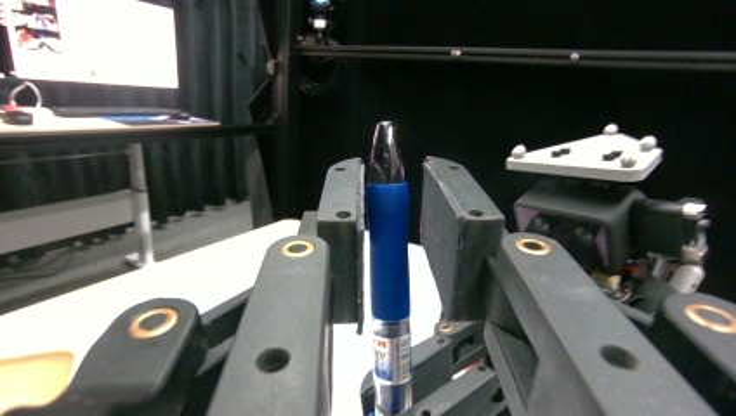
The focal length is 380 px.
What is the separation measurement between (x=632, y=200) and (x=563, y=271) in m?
0.103

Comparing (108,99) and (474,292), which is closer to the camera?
(474,292)

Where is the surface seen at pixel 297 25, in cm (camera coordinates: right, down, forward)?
(-24.8, -64.5, 131.9)

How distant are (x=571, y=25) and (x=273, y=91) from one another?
100.8 centimetres

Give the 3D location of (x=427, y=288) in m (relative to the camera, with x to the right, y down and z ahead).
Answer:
(0.078, 0.105, 0.493)

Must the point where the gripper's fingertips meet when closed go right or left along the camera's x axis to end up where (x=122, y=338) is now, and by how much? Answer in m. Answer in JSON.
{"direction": "left", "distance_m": 0.040}

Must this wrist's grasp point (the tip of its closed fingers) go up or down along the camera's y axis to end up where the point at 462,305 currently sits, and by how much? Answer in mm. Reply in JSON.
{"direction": "down", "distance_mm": 27}

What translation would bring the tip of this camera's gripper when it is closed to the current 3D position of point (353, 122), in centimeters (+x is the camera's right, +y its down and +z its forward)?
(-5.6, -29.0, 117.8)

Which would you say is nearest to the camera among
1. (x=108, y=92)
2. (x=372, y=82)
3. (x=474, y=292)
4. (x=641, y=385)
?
(x=641, y=385)

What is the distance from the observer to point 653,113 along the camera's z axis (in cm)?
79.4

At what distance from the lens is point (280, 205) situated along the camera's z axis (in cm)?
150.7

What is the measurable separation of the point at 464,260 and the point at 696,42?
38.12 inches

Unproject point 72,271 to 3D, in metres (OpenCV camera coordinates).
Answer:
(-1.404, 0.298, 1.770)

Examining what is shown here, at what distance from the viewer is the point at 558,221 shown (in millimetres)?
154

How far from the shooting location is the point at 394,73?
115.8 cm

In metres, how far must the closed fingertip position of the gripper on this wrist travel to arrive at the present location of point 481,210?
0.031

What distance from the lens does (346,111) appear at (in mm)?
1299

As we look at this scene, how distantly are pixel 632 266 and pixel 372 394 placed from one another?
0.119 m

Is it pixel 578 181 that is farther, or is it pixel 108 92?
pixel 108 92

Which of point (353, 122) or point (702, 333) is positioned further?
point (353, 122)

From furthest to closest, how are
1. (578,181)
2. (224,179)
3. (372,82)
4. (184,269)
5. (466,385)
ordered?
(224,179), (372,82), (184,269), (578,181), (466,385)

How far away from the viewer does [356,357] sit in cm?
35.7

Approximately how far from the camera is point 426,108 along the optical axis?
1108 millimetres

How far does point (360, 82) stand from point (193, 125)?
0.601m

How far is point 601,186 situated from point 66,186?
7.177 ft

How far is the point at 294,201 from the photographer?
4.973ft

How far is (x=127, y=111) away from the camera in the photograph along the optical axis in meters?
1.487
